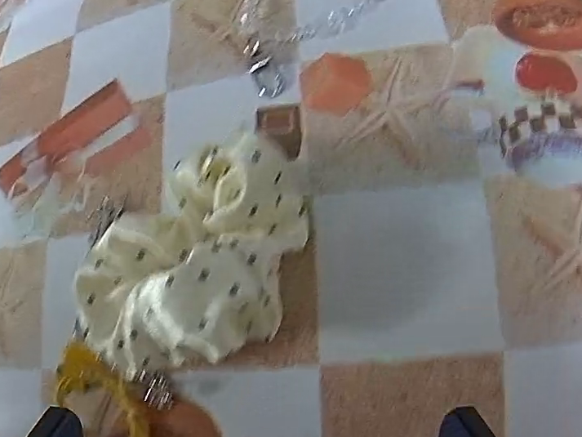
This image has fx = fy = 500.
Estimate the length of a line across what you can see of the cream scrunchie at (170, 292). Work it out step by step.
Real size ≈ 9.5 cm
Edges: (78, 310), (307, 213)
Size in the image = √((307 − 78)² + (310 − 213)²) = 249 px
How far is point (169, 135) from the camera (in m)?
0.22
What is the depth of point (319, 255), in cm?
18.7
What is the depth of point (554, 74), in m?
0.17
